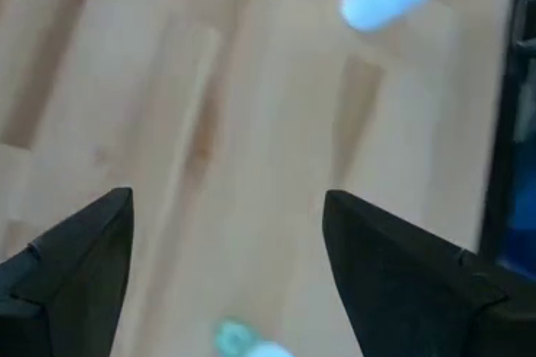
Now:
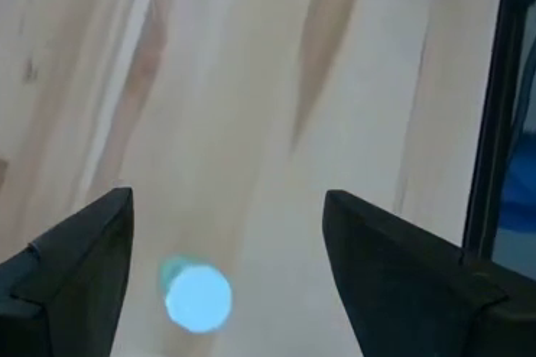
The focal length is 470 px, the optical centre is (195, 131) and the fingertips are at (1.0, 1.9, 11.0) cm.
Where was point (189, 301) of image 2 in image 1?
out of view
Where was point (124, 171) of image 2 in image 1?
[182, 245]
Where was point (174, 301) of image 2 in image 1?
out of view
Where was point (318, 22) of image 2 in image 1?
[349, 104]
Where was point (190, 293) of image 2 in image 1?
out of view
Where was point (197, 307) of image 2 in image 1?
out of view
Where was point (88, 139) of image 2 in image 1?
[152, 216]
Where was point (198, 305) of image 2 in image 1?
out of view
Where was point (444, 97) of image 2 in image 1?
[453, 168]
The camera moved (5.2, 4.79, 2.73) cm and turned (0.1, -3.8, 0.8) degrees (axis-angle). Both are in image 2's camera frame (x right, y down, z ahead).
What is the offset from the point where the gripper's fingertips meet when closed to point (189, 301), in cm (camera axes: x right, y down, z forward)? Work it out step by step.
Match in image 1: out of view, so can't triangulate
Depth ~ 19.2 cm
Right of the camera = (x - centre x) * depth / focal length = (189 - 195) * 19.2 / 470 = -0.2 cm
Down from the camera = (y - centre y) * depth / focal length = (301 - 131) * 19.2 / 470 = 6.9 cm
Offset = (right, down, depth) - fingertips = (-0.2, 6.9, 19.2) - (1.0, 1.9, 11.0) = (-1.2, 5.0, 8.2) cm
If I closed now, would that point be between the fingertips? no
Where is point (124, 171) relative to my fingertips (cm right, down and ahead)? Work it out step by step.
Match in image 1: (182, 245)
Lens distortion: small
With the camera's turn undone = (182, 245) rotated by (-0.1, 3.8, -0.8) degrees = (215, 246)
Disparity in x = 215 - 124 = 91 px
Pixels from centre = 215 - 195 = 20 px
Depth = (focal length * move right - pixels from centre * move ahead) / disparity = (470 * 5.2 - 20 * 2.73) / 91 = (2444 - 54.6) / 91 = 2389.4 / 91 = 26.3 cm
Right of the camera = (x - centre x) * depth / focal length = (124 - 195) * 26.3 / 470 = -4.0 cm
Down from the camera = (y - centre y) * depth / focal length = (171 - 131) * 26.3 / 470 = 2.2 cm
Offset = (right, down, depth) - fingertips = (-4.0, 2.2, 26.3) - (1.0, 1.9, 11.0) = (-5.0, 0.3, 15.3) cm
If I closed now, would that point be between the fingertips? no
